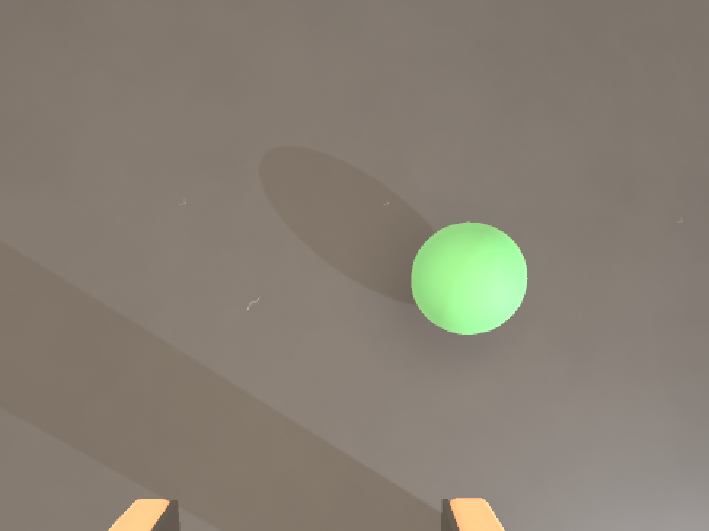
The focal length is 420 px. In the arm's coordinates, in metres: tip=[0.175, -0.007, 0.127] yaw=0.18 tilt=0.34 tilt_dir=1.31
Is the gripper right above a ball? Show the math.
Ball: at (469, 278)
Going straight down, the gripper lands at: (298, 437)
Error right in the image ≈ 0.073 m
Error up in the image ≈ 0.074 m
Image right, in the arm's axes = (cos(yaw), sin(yaw)) = (cos(0.18), sin(0.18)) = (0.984, 0.179)
Image up, in the arm's axes = (-sin(yaw), cos(yaw)) = (-0.179, 0.984)
Move = error right × image right + error up × image up = 0.073 × (0.984, 0.179) + 0.074 × (-0.179, 0.984) = (0.059, 0.086) m
Target = tip + move = (0.175, -0.007) + (0.059, 0.086) = (0.234, 0.079) m
Distance to move = √(0.059² + 0.086²) = 0.104 m
Lined up (within 0.02 m)? 0.104 ≥ 0.02, so no
